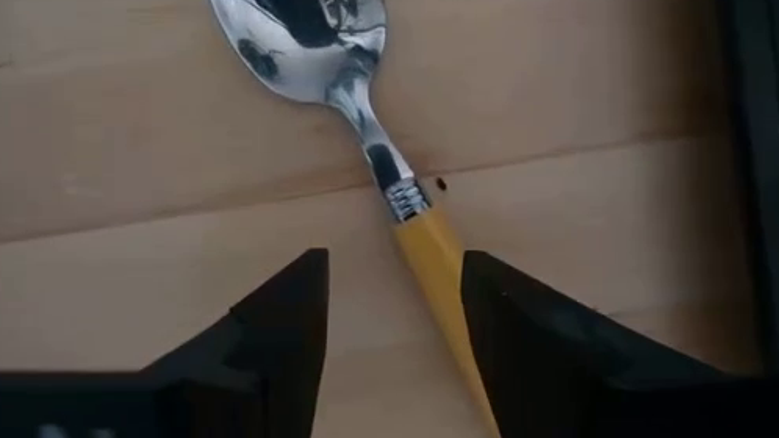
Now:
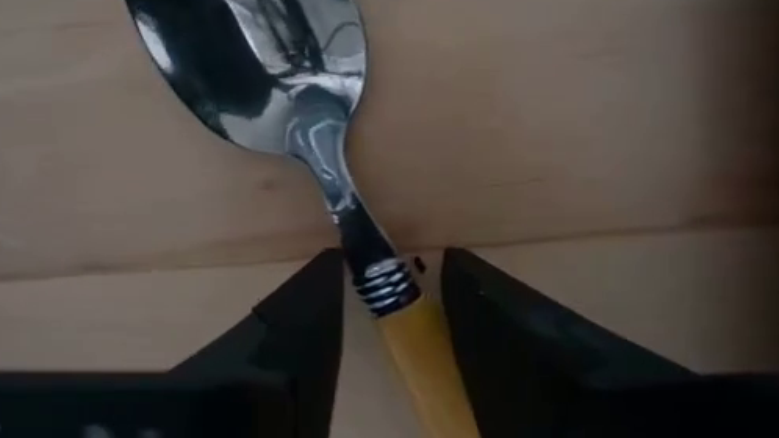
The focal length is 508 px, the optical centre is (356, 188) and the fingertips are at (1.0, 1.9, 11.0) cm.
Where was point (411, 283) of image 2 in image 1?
[425, 196]
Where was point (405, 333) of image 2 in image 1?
[417, 238]
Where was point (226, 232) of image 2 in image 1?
[280, 171]
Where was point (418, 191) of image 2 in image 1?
[432, 128]
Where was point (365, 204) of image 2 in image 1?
[389, 140]
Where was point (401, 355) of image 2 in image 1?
[413, 258]
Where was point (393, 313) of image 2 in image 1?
[409, 219]
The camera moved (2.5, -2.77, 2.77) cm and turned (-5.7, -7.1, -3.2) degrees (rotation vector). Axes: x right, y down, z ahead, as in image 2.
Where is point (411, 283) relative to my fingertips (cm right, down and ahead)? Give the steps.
In image 1: (425, 196)
Lens distortion: small
Without the rotation = (425, 196) rotated by (5.7, 7.1, 3.2) degrees = (492, 151)
Parallax in y = 151 - 283 = -132 px
Pixels from centre = 151 - 188 = -37 px
Depth = (focal length × move down - pixels from centre × move ahead) / parallax = (508 × (-2.77) - (-37) × 2.77) / (-132) = (-1407.16 - (-102.49)) / (-132) = -1304.67 / (-132) = 9.9 cm
Right of the camera = (x - centre x) × depth / focal length = (411 - 356) × 9.9 / 508 = 1.1 cm
Down from the camera = (y - centre y) × depth / focal length = (283 - 188) × 9.9 / 508 = 1.9 cm
From the fingertips = (right, down, depth) - fingertips = (1.1, 1.9, 9.9) - (1.0, 1.9, 11.0) = (0.1, 0.0, -1.1) cm
If I closed now, would that point be between the fingertips? yes
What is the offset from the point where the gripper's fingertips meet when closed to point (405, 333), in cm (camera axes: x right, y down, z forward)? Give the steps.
In image 1: (417, 238)
Lens distortion: small
Without the rotation = (417, 238) rotated by (5.7, 7.1, 3.2) degrees = (480, 193)
Parallax in y = 193 - 333 = -140 px
Pixels from centre = 193 - 188 = 5 px
Depth = (focal length × move down - pixels from centre × move ahead) / parallax = (508 × (-2.77) - 5 × 2.77) / (-140) = (-1407.16 - 13.85) / (-140) = -1421.01 / (-140) = 10.2 cm
Right of the camera = (x - centre x) × depth / focal length = (405 - 356) × 10.2 / 508 = 1.0 cm
Down from the camera = (y - centre y) × depth / focal length = (333 - 188) × 10.2 / 508 = 2.9 cm
From the fingertips = (right, down, depth) - fingertips = (1.0, 2.9, 10.2) - (1.0, 1.9, 11.0) = (0.0, 1.0, -0.8) cm
If I closed now, would that point be between the fingertips? yes
